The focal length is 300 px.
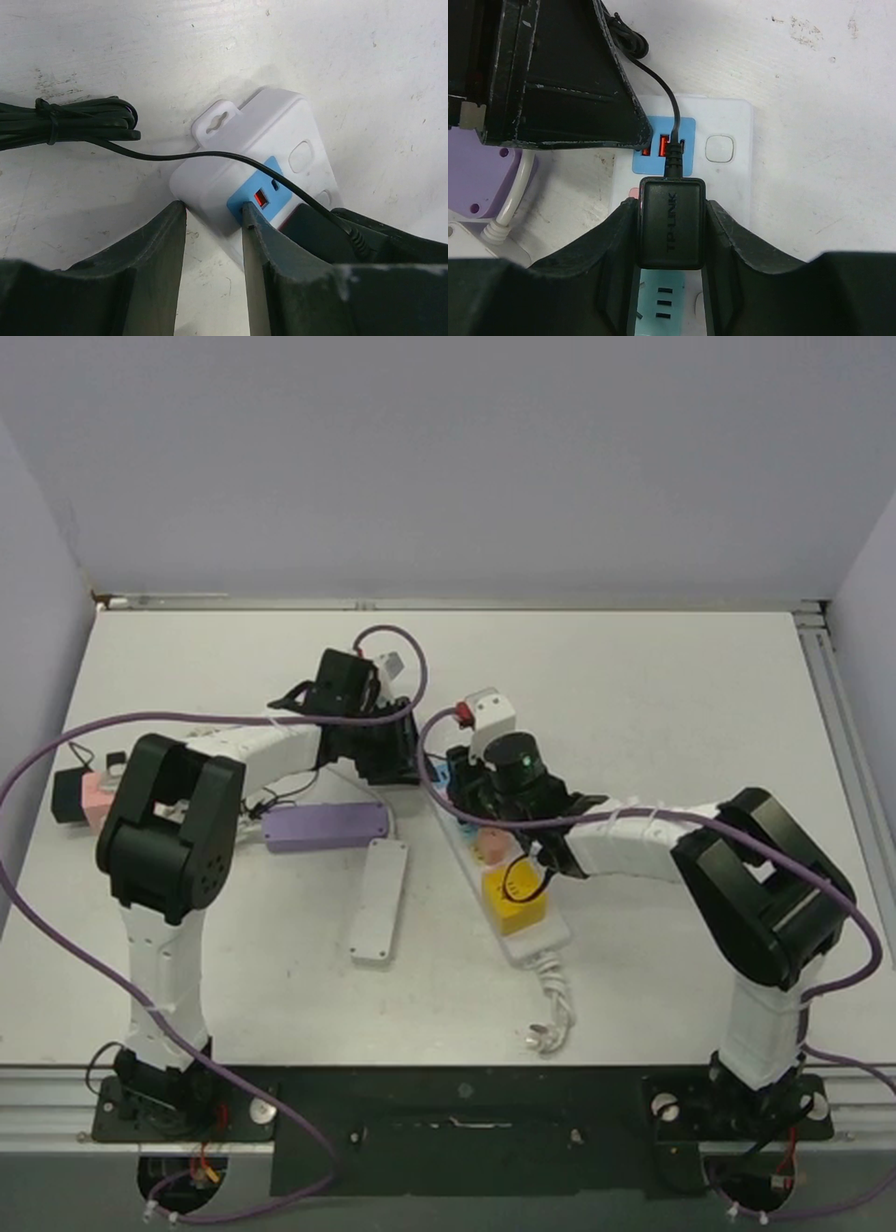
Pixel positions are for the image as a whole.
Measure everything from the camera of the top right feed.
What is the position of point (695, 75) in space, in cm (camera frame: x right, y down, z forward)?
(1.6, -6.4, 21.0)

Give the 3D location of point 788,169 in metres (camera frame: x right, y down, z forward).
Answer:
(0.075, 0.001, 0.192)

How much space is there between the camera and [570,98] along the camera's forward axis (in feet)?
0.420

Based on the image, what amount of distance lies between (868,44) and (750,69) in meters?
0.081

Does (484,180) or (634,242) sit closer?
(634,242)

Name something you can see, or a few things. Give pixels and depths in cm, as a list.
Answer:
- socket strip (725, 118): 17.0 cm
- blue panel (690, 151): 16.7 cm

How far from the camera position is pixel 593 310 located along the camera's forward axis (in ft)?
0.215

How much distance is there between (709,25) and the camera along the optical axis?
0.216 metres

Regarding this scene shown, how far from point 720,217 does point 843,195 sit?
11.5cm

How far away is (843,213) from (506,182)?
0.204 meters

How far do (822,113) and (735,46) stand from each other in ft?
0.244

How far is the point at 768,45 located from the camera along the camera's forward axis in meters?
0.208

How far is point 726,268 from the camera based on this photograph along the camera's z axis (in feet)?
0.275

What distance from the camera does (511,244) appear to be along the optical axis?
0.639 feet

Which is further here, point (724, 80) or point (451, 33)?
point (724, 80)

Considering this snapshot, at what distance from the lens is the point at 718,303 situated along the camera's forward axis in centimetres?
9.9

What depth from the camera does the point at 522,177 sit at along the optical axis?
183 mm
